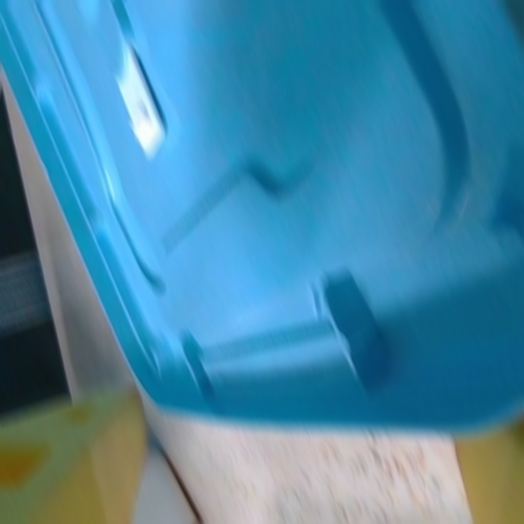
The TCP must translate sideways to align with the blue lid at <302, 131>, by 1 millimetre to the right.
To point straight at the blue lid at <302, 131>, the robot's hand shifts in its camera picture up.
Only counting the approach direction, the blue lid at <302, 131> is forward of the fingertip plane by 36 millimetres.
